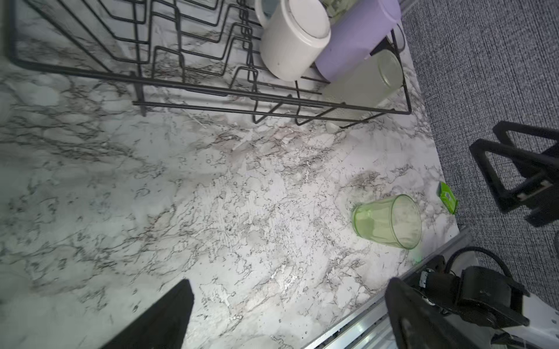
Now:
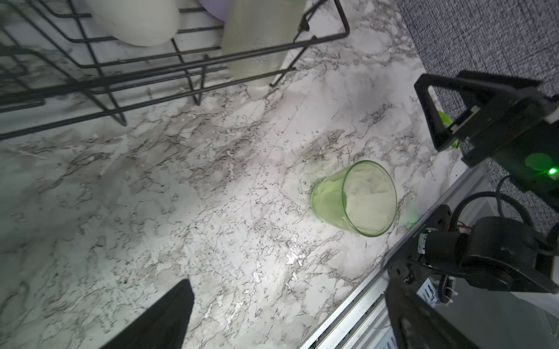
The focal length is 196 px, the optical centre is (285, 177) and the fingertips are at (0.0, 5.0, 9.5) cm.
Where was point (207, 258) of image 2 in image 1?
[281, 233]
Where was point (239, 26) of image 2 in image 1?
[343, 88]
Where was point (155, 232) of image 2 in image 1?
[254, 201]
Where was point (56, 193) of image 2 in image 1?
[206, 152]
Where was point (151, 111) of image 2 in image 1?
[269, 119]
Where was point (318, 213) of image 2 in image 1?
[357, 227]
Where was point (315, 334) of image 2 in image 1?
[340, 324]
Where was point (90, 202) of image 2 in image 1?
[222, 165]
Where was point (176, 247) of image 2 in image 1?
[264, 217]
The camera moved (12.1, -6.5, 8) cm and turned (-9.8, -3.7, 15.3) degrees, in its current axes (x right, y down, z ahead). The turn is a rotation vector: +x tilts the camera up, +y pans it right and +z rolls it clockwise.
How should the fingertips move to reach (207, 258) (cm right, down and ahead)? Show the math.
Same point in image 1: (281, 233)
Lens distortion: small
Corrected for the turn = (281, 233) rotated by (9.8, 3.7, -15.3) degrees = (304, 196)
Parallax in x = 304 - 207 = 97 px
Pixels from centre = 304 - 285 = 19 px
Depth = (focal length × move right - pixels from centre × move ahead) / parallax = (196 × 12.1 - 19 × 8) / 97 = (2371.6 - 152) / 97 = 2219.6 / 97 = 22.9 cm
Right of the camera ≈ -9.2 cm
Down from the camera ≈ 8.9 cm
From the fingertips = (right, down, depth) - fingertips = (-9.2, 8.9, 22.9) - (0.0, 5.0, 9.5) = (-9.2, 3.9, 13.4) cm
If I closed now, would that point be between the fingertips? no
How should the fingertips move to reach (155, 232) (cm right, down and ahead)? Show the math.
Same point in image 1: (254, 201)
Lens distortion: small
Corrected for the turn = (254, 201) rotated by (9.8, 3.7, -15.3) degrees = (270, 173)
Parallax in x = 270 - 155 = 115 px
Pixels from centre = 270 - 285 = -15 px
Depth = (focal length × move right - pixels from centre × move ahead) / parallax = (196 × 12.1 - (-15) × 8) / 115 = (2371.6 - (-120)) / 115 = 2491.6 / 115 = 21.7 cm
Right of the camera ≈ -14.5 cm
Down from the camera ≈ 5.7 cm
From the fingertips = (right, down, depth) - fingertips = (-14.5, 5.7, 21.7) - (0.0, 5.0, 9.5) = (-14.5, 0.7, 12.2) cm
If I closed now, would that point be between the fingertips? no
